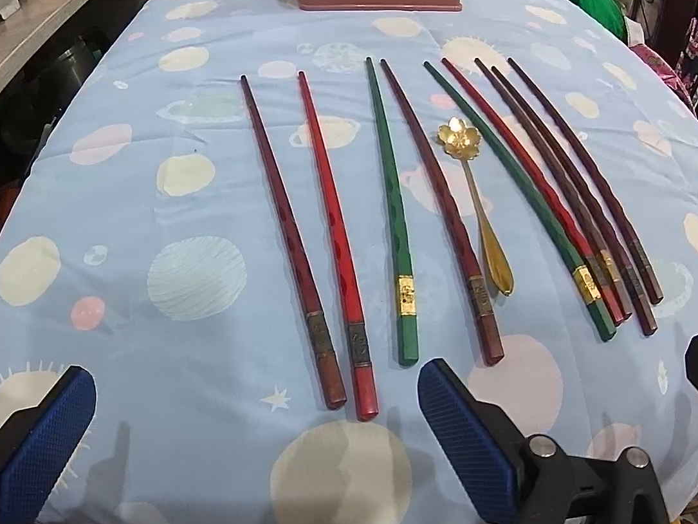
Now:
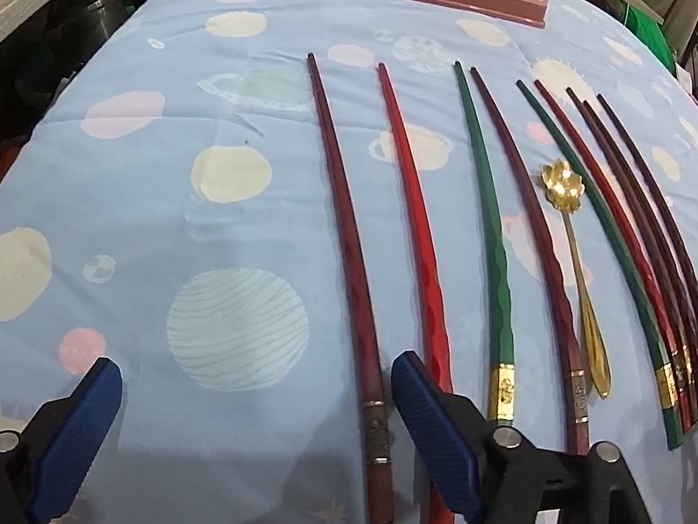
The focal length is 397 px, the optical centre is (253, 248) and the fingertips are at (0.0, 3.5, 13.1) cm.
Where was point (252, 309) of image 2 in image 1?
[206, 263]
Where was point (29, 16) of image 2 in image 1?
[14, 74]
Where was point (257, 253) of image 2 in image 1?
[207, 225]
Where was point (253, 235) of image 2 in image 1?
[204, 214]
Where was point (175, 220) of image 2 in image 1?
[147, 213]
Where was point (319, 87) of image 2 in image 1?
[251, 100]
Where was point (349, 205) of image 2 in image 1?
[280, 181]
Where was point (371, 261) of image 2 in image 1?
[299, 218]
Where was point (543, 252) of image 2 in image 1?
[440, 192]
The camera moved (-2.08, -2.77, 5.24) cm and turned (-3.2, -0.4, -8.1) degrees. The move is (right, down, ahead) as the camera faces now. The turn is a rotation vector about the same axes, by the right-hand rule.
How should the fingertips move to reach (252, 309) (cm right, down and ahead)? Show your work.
Same point in image 1: (206, 263)
Lens distortion: small
Without the rotation = (206, 263) rotated by (3.2, 0.4, 8.1) degrees = (209, 234)
Shift in y = 234 − 309 = -75 px
Pixels from centre = 234 − 248 = -14 px
Depth = (focal length × move down − pixels from centre × move ahead) / shift = (397 × (-2.77) − (-14) × 5.24) / (-75) = (-1099.69 − (-73.36)) / (-75) = -1026.33 / (-75) = 13.7 cm
Right of the camera = (x − centre x) × depth / focal length = (252 − 253) × 13.7 / 397 = 0.0 cm
Down from the camera = (y − centre y) × depth / focal length = (309 − 248) × 13.7 / 397 = 2.1 cm
Offset = (right, down, depth) − fingertips = (0.0, 2.1, 13.7) − (0.0, 3.5, 13.1) = (0.0, -1.4, 0.6) cm
Between the fingers? maybe
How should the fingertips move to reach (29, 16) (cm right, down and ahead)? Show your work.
Same point in image 1: (14, 74)
Lens distortion: too large to triangulate
Depth by eye ≈ 20.5 cm
Right of the camera ≈ -15.4 cm
Down from the camera ≈ -15.9 cm
Offset = (right, down, depth) − fingertips = (-15.4, -15.9, 20.5) − (0.0, 3.5, 13.1) = (-15.4, -19.4, 7.4) cm
Between the fingers? no
